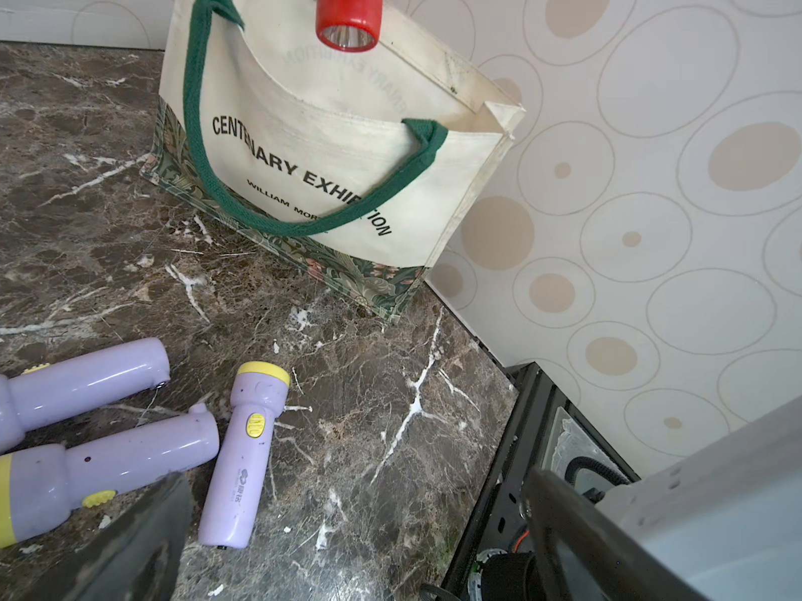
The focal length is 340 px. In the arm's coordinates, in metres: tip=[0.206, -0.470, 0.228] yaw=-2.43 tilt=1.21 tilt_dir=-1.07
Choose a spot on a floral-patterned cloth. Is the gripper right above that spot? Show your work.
Floral-patterned cloth: at (379, 286)
Going straight down, the gripper lands at: (227, 549)
Gap right in the image ~ 0.120 m
Gap up in the image ~ 0.249 m
Image right, in the arm's axes = (cos(yaw), sin(yaw)) = (cos(-2.43), sin(-2.43)) = (-0.757, -0.653)
Image up, in the arm's axes = (-sin(yaw), cos(yaw)) = (0.653, -0.757)
Move = gap right * image right + gap up * image up = 0.120 * (-0.757, -0.653) + 0.249 * (0.653, -0.757) = (0.072, -0.267) m
Target = tip + move = (0.206, -0.470) + (0.072, -0.267) = (0.278, -0.737) m
Distance to move = sqrt(0.072**2 + (-0.267)**2) = 0.277 m
Lined up (within 0.02 m)? 0.277 >= 0.02, so no
